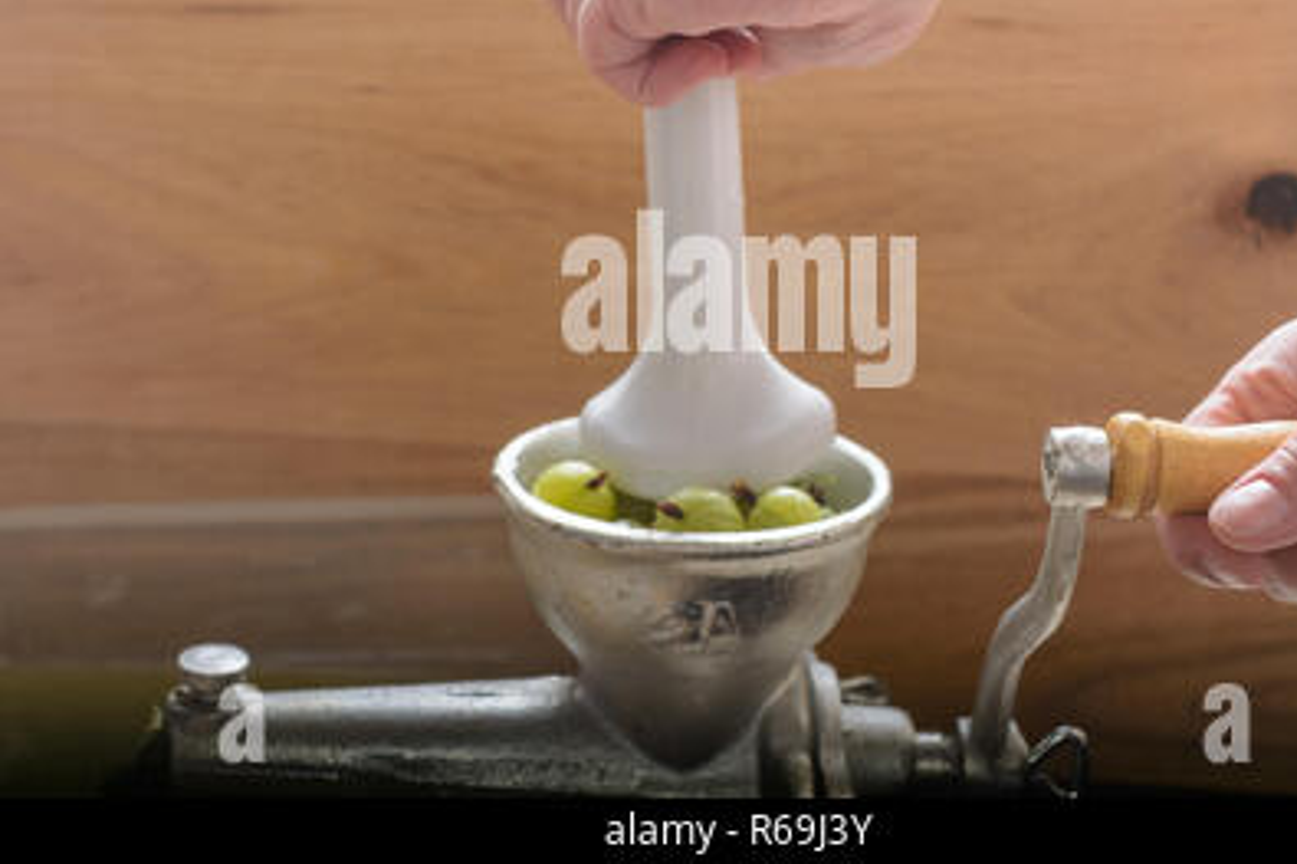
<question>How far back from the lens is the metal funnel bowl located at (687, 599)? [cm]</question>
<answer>About 69.1 cm.</answer>
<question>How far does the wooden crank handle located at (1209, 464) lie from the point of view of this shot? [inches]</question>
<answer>About 25.3 in.</answer>
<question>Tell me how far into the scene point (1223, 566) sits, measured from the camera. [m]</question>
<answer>About 0.670 m.</answer>
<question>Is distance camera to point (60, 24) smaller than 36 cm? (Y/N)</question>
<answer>N.</answer>
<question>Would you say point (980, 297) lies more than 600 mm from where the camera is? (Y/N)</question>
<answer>Y.</answer>
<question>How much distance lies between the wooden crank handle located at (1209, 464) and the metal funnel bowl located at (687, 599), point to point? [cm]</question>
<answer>About 15.0 cm.</answer>
